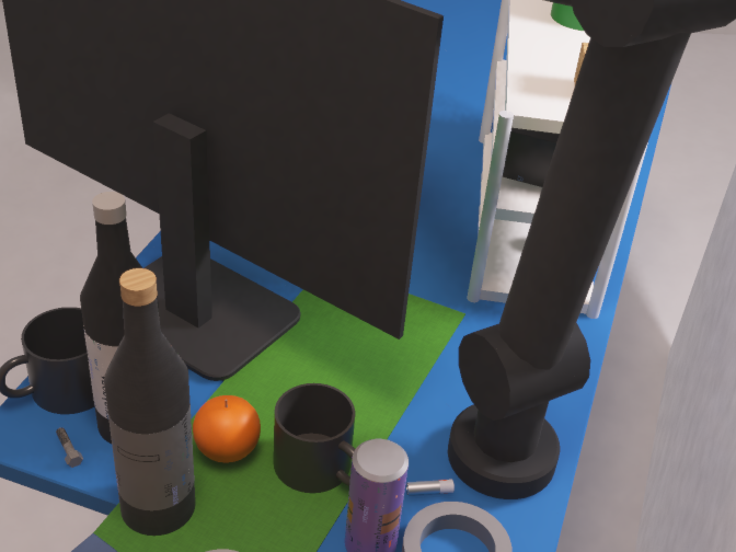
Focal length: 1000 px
Q1. For this image, determine the depth of the bottle @ column 149, row 416. Measure in centimeters. Don't use digits.
A1. ninety centimetres

Q2. How far back is the can @ column 376, row 496 relative to the spot at column 668, row 39, as seen by the camera? Measure in centimeters. Don't use digits.
A2. twenty centimetres

Q3. What distance separates the bottle @ column 149, row 416 from the can @ column 376, row 496? Measure in centimeters. Don't use digits.
A3. twenty-two centimetres

Q4. What is the Euclidean distance between the spot at column 240, row 98 and the mug @ column 313, row 422? Measure in centimeters. Don't use digits.
A4. thirty-six centimetres

